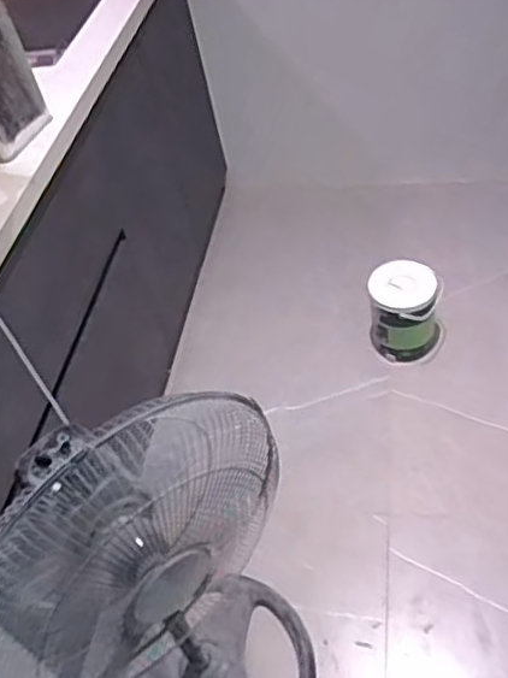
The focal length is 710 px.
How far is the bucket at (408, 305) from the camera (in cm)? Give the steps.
Endpoints: (403, 259), (403, 364)
Actual size ≈ 27.2 cm
Size in the image = 364 − 259 = 105 px
Depth = focal length × actual size ÷ size in the image = 710 × 27.2 ÷ 105 = 183.9 cm
